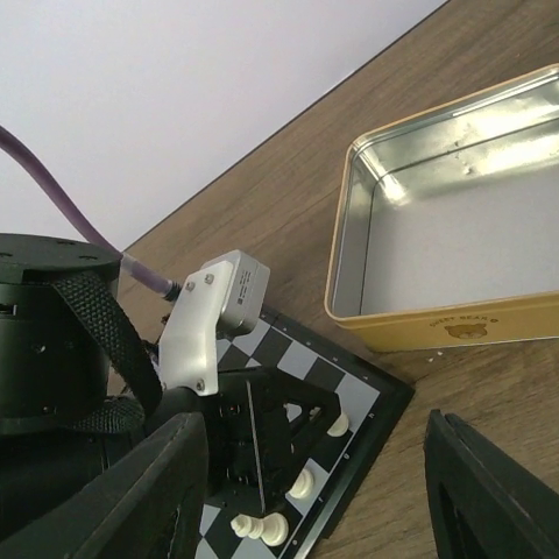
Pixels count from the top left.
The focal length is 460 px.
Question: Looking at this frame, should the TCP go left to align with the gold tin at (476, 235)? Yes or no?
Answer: no

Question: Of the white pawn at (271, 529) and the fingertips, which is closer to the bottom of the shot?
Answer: the white pawn at (271, 529)

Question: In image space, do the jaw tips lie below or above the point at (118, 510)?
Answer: above

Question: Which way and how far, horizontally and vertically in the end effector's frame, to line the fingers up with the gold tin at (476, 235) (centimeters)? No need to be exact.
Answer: right 12 centimeters, down 5 centimeters

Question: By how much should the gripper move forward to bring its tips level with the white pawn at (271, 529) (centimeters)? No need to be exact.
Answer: 13 centimeters

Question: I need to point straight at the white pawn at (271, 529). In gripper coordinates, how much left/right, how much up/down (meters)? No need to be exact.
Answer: left 0.03 meters, down 0.20 meters

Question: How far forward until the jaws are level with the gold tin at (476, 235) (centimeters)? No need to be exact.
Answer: 26 centimeters

